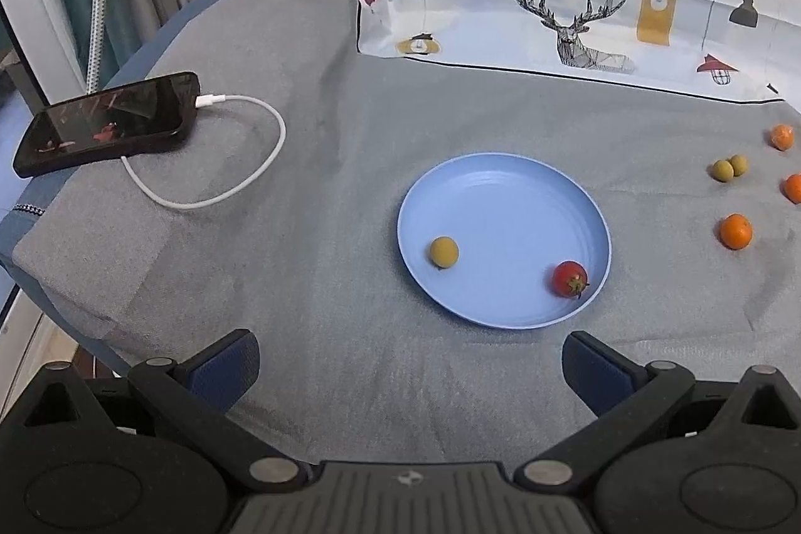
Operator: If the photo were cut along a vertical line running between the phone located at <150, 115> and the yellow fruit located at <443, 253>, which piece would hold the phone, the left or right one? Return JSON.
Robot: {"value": "left"}
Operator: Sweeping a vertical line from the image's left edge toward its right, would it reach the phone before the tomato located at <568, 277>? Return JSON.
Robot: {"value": "yes"}
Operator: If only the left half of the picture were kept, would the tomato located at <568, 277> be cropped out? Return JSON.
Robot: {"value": "yes"}
